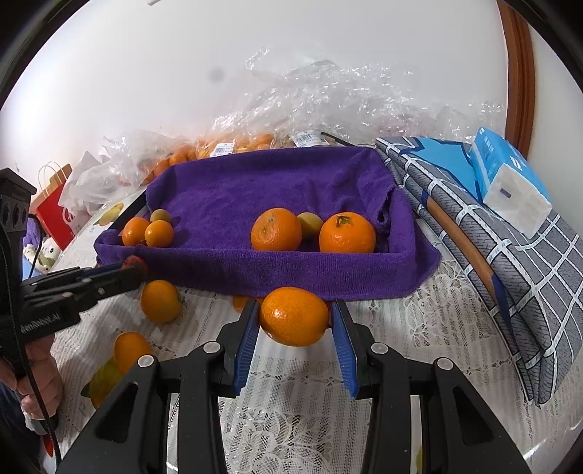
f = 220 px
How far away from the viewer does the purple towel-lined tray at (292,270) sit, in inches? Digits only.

5.6

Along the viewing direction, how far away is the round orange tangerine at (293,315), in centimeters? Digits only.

10.4

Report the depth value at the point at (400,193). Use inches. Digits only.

7.0

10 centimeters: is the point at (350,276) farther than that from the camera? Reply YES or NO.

YES

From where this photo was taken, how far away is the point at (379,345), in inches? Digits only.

3.1

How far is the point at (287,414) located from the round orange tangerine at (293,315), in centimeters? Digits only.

6.1

